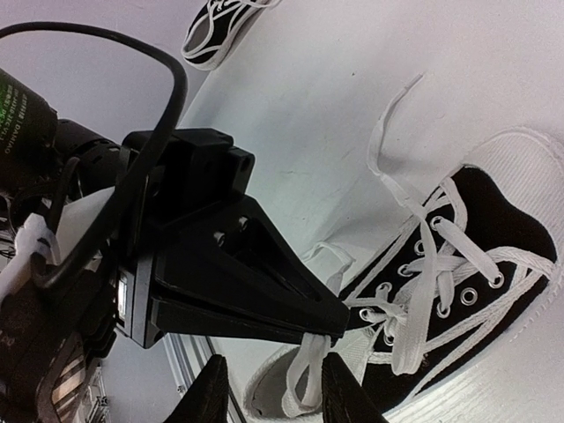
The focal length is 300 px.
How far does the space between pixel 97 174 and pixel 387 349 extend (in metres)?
0.16

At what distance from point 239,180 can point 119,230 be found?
0.202ft

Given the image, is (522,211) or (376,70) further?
(376,70)

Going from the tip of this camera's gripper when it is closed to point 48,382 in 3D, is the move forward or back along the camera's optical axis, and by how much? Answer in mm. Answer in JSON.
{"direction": "back", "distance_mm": 42}

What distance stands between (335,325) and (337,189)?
0.16 meters

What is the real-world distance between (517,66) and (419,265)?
172mm

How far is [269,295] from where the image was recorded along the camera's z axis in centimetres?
11.0

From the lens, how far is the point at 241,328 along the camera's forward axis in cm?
11.5

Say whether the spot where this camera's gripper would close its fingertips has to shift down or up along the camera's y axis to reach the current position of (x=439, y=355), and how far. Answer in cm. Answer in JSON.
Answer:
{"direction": "down", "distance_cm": 1.8}

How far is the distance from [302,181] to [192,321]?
200 mm

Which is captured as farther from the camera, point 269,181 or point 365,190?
point 269,181

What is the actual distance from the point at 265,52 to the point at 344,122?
0.717 feet

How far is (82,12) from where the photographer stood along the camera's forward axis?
0.38m

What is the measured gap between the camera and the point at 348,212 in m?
0.24

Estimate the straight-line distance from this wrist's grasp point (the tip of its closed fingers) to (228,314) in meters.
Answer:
0.03

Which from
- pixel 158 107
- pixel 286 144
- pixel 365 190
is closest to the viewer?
pixel 365 190

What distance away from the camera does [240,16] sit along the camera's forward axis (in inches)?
17.17

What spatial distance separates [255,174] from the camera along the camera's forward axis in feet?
1.15

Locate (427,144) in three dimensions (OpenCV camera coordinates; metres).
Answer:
(0.113, -0.051, 0.204)

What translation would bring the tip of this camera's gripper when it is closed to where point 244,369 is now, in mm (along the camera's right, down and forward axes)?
(-35, 113, 193)

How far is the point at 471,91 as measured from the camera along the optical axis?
183 mm

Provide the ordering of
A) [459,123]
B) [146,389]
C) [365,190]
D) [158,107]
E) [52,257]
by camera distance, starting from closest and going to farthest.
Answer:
[52,257] → [459,123] → [365,190] → [146,389] → [158,107]

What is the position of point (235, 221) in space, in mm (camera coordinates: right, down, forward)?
(-18, 4, 136)

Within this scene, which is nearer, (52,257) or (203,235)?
(52,257)

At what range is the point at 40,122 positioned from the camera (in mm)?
109

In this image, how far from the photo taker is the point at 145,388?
42.5 cm

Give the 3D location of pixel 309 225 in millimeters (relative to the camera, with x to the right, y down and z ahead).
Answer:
(30, 12, 271)
